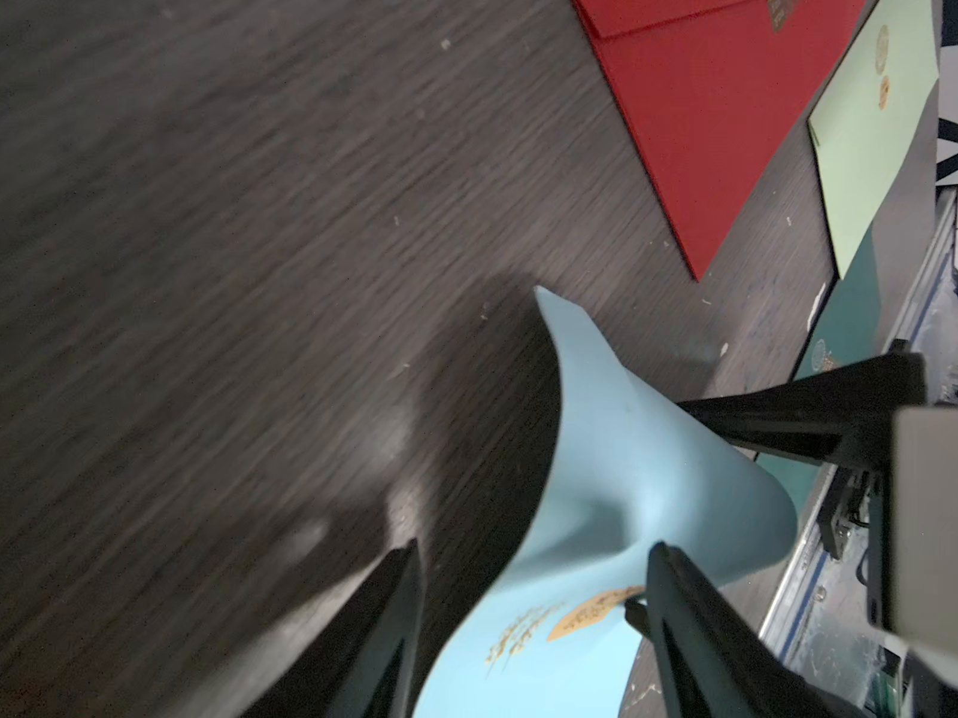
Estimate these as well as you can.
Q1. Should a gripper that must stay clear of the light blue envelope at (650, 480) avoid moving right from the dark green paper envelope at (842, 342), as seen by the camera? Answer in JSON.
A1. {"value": "no"}

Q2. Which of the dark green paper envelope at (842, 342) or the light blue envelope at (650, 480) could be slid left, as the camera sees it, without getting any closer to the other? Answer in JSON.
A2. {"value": "the light blue envelope"}

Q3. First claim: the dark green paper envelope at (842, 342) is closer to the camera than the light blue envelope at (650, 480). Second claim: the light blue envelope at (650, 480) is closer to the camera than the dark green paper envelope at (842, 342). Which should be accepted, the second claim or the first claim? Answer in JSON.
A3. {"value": "the second claim"}

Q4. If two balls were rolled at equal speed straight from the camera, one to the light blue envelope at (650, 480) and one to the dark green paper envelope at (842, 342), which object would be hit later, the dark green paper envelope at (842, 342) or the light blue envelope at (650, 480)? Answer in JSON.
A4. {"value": "the dark green paper envelope"}

